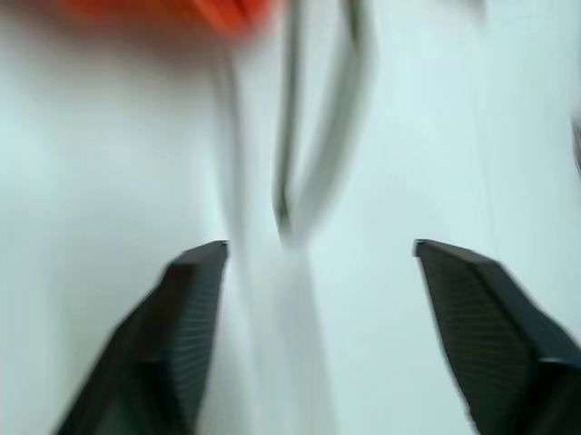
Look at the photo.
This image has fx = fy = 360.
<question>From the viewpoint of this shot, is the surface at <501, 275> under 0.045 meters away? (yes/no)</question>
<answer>no</answer>
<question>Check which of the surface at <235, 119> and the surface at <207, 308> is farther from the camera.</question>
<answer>The surface at <235, 119>, by depth.</answer>
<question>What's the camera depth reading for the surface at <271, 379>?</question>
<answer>Looks like 0.157 meters.</answer>
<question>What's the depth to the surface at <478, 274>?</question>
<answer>The surface at <478, 274> sits about 0.072 meters away.</answer>
